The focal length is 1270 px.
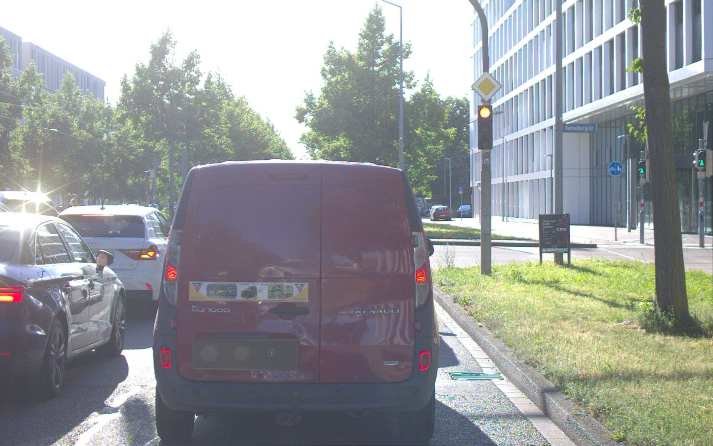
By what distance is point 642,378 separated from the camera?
10.00 meters

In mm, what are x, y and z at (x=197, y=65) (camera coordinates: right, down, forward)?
(-8440, -8185, 68450)

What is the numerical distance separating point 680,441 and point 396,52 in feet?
204

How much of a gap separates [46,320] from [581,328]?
6.69 m

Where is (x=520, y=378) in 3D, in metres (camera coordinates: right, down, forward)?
(1.47, 1.40, 11.26)

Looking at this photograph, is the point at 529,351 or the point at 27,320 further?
the point at 529,351

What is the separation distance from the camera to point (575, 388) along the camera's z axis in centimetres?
976

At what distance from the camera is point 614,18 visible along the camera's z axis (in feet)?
230

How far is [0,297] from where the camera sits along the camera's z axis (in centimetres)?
898

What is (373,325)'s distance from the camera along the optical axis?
7.49m

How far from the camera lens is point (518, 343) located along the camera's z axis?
12646mm

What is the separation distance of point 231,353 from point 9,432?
1862 millimetres

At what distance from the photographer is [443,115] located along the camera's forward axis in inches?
2655

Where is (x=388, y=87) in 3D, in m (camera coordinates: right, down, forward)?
(1.79, -6.82, 66.75)

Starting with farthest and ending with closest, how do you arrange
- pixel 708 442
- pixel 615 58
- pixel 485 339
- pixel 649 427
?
pixel 615 58
pixel 485 339
pixel 649 427
pixel 708 442

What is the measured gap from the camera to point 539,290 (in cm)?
1926

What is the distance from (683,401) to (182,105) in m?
60.7

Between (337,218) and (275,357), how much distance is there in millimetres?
889

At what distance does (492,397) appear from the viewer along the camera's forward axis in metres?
10.3

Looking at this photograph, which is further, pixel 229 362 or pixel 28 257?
pixel 28 257

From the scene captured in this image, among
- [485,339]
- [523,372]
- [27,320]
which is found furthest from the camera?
[485,339]

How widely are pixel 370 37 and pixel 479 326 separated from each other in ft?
180
